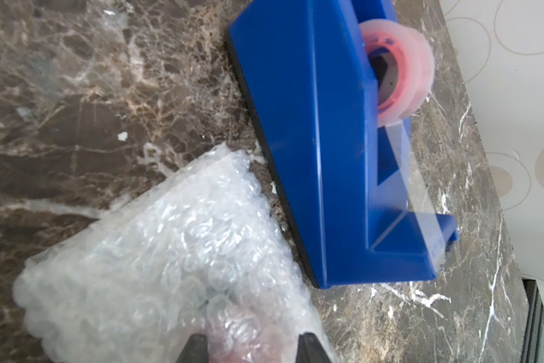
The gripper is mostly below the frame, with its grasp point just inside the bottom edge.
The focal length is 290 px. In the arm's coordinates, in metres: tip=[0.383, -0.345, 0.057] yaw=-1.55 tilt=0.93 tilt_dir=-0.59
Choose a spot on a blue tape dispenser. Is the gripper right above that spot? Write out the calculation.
Blue tape dispenser: at (333, 128)
Where the gripper would land: (251, 349)
Gap right in the picture ≈ 0.043 m
Gap up in the picture ≈ 0.082 m
Picture right, in the arm's axes = (cos(yaw), sin(yaw)) = (cos(-1.55), sin(-1.55)) = (0.021, -1.000)
Picture up, in the arm's axes = (-sin(yaw), cos(yaw)) = (1.000, 0.021)
Move = gap right · picture right + gap up · picture up = 0.043 · (0.021, -1.000) + 0.082 · (1.000, 0.021) = (0.083, -0.041) m
New position = tip + move = (0.383, -0.345) + (0.083, -0.041) = (0.466, -0.386) m
Distance to move = √(0.083² + (-0.041)²) = 0.093 m
Lined up (within 0.02 m)? 0.093 ≥ 0.02, so no
